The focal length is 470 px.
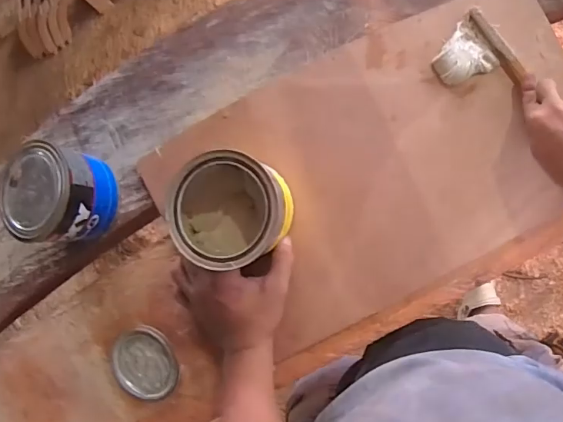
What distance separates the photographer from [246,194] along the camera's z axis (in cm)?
47.1

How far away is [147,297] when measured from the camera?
56.2 centimetres

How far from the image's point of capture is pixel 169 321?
0.55 meters

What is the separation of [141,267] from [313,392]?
0.31m

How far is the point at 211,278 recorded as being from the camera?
1.609ft

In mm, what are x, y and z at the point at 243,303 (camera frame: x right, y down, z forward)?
(-42, 94, 486)

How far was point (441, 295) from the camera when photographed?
0.52 m

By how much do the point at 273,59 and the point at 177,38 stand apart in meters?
0.13

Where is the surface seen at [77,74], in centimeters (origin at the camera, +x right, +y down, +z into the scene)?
(-72.7, -46.2, 147.7)

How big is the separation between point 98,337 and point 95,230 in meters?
0.14

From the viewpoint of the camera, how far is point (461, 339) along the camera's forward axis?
0.50 m

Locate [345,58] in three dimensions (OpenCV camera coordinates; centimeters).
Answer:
(6.7, -17.6, 52.6)

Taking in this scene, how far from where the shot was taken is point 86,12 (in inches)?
57.32

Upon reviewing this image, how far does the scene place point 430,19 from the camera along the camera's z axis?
51.3 centimetres

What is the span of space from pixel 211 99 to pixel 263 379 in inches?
12.63

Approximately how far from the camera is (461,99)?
0.51 meters

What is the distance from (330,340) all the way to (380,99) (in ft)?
0.93
